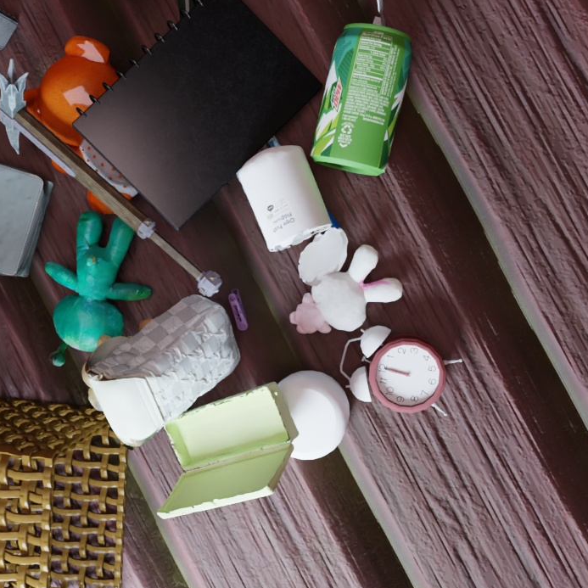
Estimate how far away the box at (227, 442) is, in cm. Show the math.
Edge pixels: (275, 383), (158, 515)
Real span: about 19.6 cm
Apparent span = sqrt((275 - 158)^2 + (515 - 383)^2) = 176 px
Focal length: about 780 px
Depth = focal length * real span / apparent span = 780 * 19.6 / 176 = 86.9 cm
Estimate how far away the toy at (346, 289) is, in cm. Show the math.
Edge pixels: (291, 323), (378, 255)
Real span: about 12.4 cm
Apparent span = sqrt((378 - 291)^2 + (323 - 255)^2) = 110 px
Depth = focal length * real span / apparent span = 780 * 12.4 / 110 = 87.9 cm
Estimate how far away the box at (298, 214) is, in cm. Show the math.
Edge pixels: (261, 151), (324, 276)
Real span: about 15.4 cm
Apparent span = sqrt((324 - 261)^2 + (276 - 151)^2) = 140 px
Depth = focal length * real span / apparent span = 780 * 15.4 / 140 = 85.8 cm
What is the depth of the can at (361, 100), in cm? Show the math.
Edge pixels: (383, 25), (345, 171)
Real span: about 16.1 cm
Apparent span = sqrt((383 - 345)^2 + (171 - 25)^2) = 151 px
Depth = focal length * real span / apparent span = 780 * 16.1 / 151 = 83.2 cm
